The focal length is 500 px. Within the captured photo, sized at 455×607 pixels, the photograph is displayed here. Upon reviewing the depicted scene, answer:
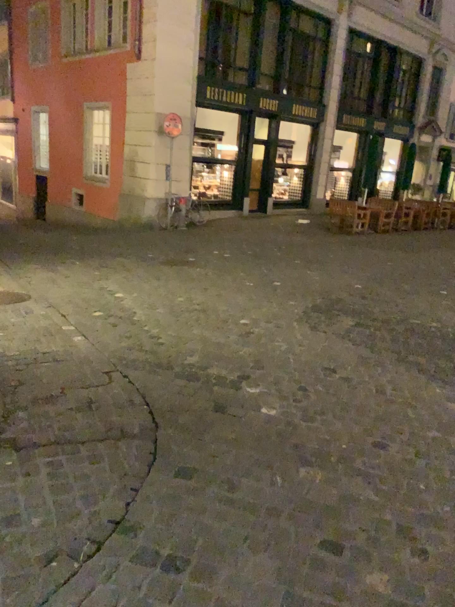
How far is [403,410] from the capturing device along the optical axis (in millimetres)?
3008

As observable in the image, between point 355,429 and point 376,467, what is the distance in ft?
1.21

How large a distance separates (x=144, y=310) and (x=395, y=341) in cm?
231

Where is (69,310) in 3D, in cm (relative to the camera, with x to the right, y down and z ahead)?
(-146, 13, 466)

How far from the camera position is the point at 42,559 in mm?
1693

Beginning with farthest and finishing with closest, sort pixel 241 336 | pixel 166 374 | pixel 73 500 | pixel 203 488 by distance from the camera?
pixel 241 336 > pixel 166 374 > pixel 203 488 > pixel 73 500

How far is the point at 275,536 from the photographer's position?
188 cm

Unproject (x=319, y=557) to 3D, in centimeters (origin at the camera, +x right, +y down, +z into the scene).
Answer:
(33, 92, 179)

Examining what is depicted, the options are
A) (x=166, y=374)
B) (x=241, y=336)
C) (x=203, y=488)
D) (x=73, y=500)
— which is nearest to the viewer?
(x=73, y=500)

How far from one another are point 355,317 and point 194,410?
2600mm

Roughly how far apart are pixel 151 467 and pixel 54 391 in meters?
0.94

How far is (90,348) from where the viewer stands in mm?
3725

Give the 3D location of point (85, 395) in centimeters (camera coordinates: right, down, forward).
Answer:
(-81, 57, 290)

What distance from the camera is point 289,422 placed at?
2.78 metres

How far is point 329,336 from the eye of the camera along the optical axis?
436cm

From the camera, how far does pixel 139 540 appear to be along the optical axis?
181 cm

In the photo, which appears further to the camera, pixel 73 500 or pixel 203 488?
pixel 203 488

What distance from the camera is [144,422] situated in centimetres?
267

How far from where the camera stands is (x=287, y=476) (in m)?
2.26

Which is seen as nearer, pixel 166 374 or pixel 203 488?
pixel 203 488

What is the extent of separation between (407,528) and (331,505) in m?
0.30

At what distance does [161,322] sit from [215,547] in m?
2.85
